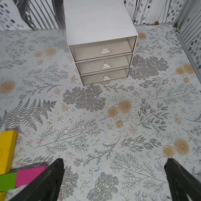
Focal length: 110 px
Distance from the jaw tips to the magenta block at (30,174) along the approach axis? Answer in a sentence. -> Projected onto the approach axis, the distance from the fingertips to the magenta block at (30,174) comes to 92 mm.
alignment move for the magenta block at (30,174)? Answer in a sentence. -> To aim the arm at the magenta block at (30,174), jog it 190 mm left and 163 mm down.
